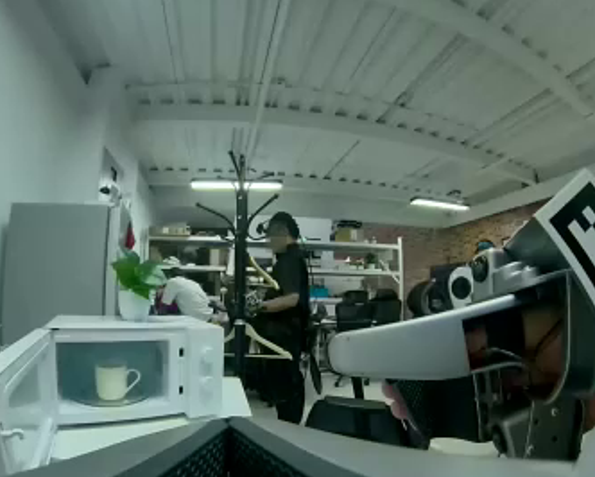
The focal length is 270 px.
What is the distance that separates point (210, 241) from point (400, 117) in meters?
2.872

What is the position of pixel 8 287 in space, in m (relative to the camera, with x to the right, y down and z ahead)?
(-1.213, 0.164, 0.729)

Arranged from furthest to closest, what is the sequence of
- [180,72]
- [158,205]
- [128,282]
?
[158,205], [180,72], [128,282]

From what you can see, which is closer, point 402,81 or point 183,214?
point 402,81

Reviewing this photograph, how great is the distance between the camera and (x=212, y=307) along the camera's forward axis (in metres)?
2.651

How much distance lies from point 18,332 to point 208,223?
134.51 inches

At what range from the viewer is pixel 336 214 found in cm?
456.5

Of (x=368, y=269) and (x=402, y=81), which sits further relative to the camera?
(x=368, y=269)

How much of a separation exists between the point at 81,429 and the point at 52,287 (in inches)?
29.45

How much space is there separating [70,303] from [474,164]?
4.364 meters

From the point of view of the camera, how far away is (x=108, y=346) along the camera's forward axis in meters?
0.628

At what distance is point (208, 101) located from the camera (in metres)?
2.444

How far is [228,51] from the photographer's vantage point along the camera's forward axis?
1.898m

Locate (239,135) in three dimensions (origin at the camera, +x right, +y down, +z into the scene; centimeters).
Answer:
(-63.6, -121.3, 306.6)

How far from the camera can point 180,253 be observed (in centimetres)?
374.4

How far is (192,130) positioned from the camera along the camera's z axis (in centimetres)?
284.8

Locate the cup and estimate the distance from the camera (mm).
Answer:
(117, 381), 503 mm

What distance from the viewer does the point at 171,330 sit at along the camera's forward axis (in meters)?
0.576
